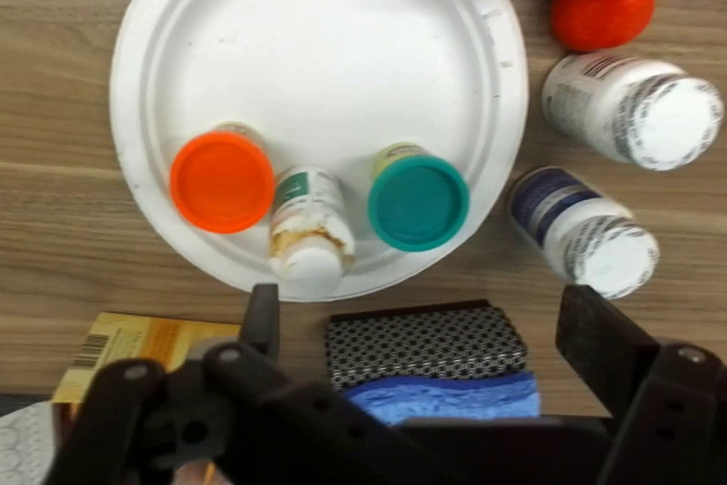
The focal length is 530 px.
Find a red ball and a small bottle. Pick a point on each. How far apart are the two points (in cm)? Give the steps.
Red ball: pixel (606, 7), depth ≈ 24.0 cm
Small bottle: pixel (311, 216), depth ≈ 24.1 cm
Gap in the image plane ≈ 16.5 cm
Depth gap = 24.1 − 24.0 = 0.1 cm
Total distance = √(gap in the image plane² + depth gap²) = √(16.5² + 0.1²) = 16.5 cm
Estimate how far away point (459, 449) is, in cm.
8.9
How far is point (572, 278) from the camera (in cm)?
25.9
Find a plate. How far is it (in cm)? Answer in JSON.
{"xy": [326, 55], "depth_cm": 28.3}
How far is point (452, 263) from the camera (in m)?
0.343
